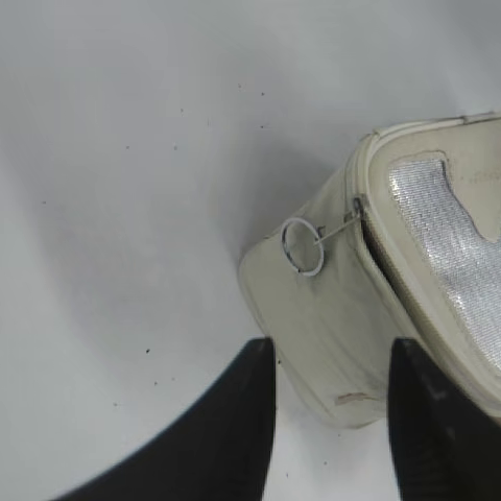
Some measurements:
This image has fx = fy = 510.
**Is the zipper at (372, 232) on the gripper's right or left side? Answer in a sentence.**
To bring the tool in line with the zipper at (372, 232), nudge it right.

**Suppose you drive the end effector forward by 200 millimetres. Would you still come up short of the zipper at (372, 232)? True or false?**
false

